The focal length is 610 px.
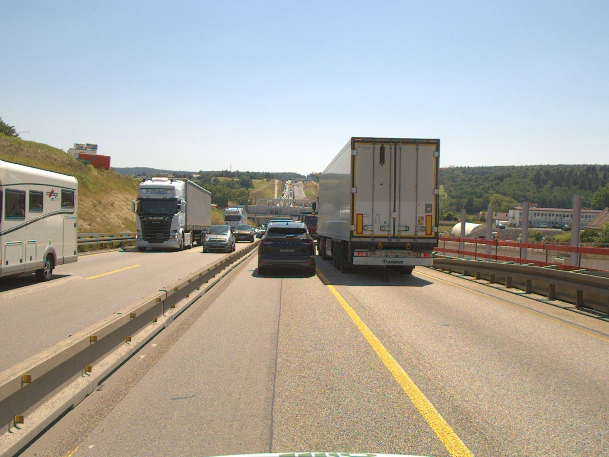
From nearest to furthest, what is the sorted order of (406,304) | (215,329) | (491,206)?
(215,329) < (406,304) < (491,206)

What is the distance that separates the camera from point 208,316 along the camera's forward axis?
10.2m

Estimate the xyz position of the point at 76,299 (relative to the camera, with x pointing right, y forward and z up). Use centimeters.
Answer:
(-440, 1180, -131)

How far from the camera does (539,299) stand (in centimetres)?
1341

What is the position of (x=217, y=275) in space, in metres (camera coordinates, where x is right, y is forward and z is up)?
(-2.32, 16.45, -1.19)

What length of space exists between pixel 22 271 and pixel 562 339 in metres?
11.3

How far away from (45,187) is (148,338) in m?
8.96

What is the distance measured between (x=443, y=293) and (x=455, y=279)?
13.4 feet

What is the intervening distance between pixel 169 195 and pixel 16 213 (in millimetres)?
21014

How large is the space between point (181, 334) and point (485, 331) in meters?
4.46

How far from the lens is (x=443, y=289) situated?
15323mm

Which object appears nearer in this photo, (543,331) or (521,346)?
(521,346)

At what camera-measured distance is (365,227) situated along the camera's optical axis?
1752 centimetres

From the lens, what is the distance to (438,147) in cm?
1770

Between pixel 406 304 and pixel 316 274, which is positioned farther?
pixel 316 274

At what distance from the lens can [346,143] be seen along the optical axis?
18.9 metres

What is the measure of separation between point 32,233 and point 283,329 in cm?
824

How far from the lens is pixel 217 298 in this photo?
41.4 feet

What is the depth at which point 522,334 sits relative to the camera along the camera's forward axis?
887 centimetres

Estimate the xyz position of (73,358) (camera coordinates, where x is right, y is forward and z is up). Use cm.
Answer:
(-202, 534, -108)

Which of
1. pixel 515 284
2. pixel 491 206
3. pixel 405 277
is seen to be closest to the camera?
pixel 515 284

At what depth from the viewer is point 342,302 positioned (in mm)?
12320

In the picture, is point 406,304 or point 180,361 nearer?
point 180,361
